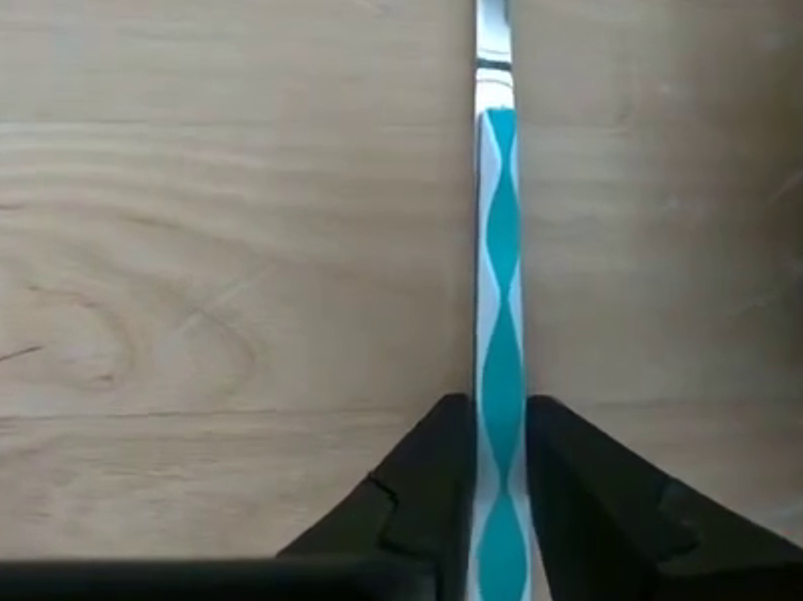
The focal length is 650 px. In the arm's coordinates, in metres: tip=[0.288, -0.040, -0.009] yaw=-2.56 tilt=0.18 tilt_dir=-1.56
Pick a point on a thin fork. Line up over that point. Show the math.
Thin fork: pixel (495, 251)
Where the gripper would land: (501, 429)
Gap right in the picture ≈ -0.001 m
Gap up in the picture ≈ 0.031 m
Picture right, in the arm's axes = (cos(yaw), sin(yaw)) = (cos(-2.56), sin(-2.56)) = (-0.836, -0.549)
Picture up, in the arm's axes = (-sin(yaw), cos(yaw)) = (0.549, -0.836)
Move = gap right × picture right + gap up × picture up = -0.001 × (-0.836, -0.549) + 0.031 × (0.549, -0.836) = (0.018, -0.025) m
New position = tip + move = (0.288, -0.040) + (0.018, -0.025) = (0.306, -0.065) m
Distance to move = √(0.018² + (-0.025)²) = 0.031 m
Lined up before moving (within 0.02 m)? 0.031 ≥ 0.02, so no
